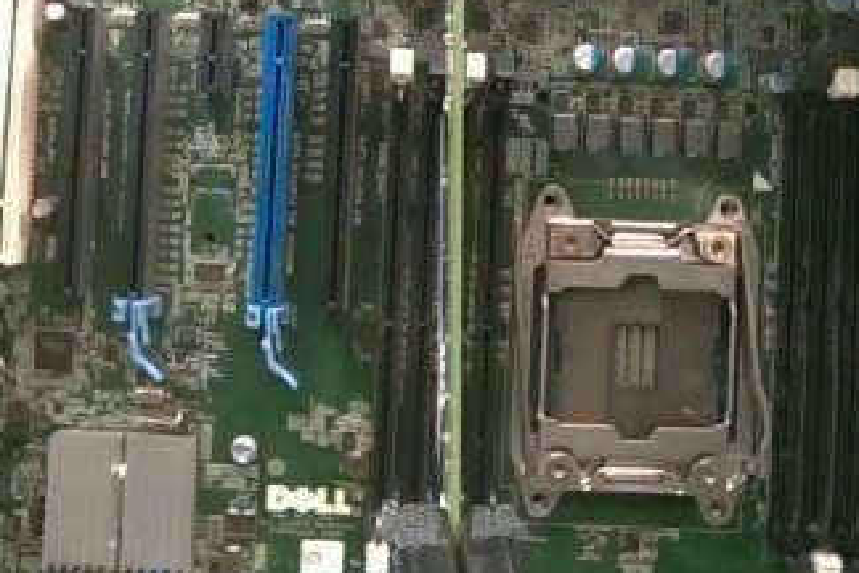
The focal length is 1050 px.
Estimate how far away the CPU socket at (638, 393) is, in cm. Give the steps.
Physical size ≈ 8.2 cm
Opposite edges: (635, 491), (645, 224)
Size in pixels = √((645 - 635)² + (491 - 224)²) = 267 px
Distance from the camera = focal length · physical size / size in pixels = 1050 · 8.2 / 267 = 32.2 cm
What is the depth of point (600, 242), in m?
0.325
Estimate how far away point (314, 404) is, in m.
0.326
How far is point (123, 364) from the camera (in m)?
0.327
